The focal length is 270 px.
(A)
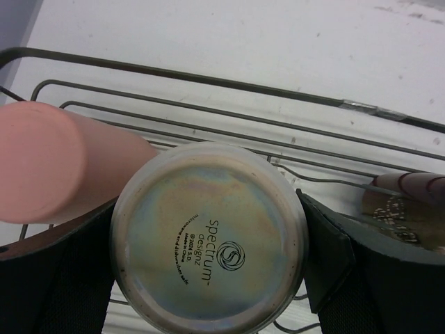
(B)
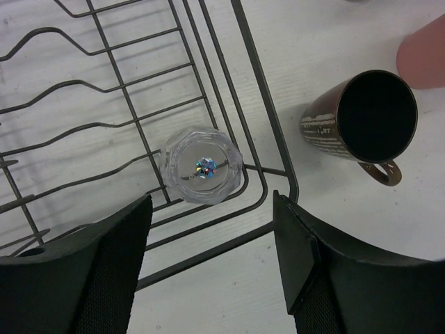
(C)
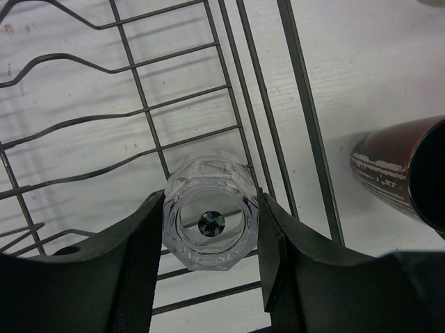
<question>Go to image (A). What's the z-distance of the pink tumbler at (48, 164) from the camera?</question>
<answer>13.1cm</answer>
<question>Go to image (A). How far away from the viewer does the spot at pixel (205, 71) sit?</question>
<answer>30.0cm</answer>
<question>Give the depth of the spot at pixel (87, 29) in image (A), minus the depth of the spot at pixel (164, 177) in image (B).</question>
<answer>12.8cm</answer>
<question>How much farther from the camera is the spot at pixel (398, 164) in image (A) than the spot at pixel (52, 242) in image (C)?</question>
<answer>7.0cm</answer>
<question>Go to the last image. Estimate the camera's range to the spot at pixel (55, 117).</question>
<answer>21.5cm</answer>
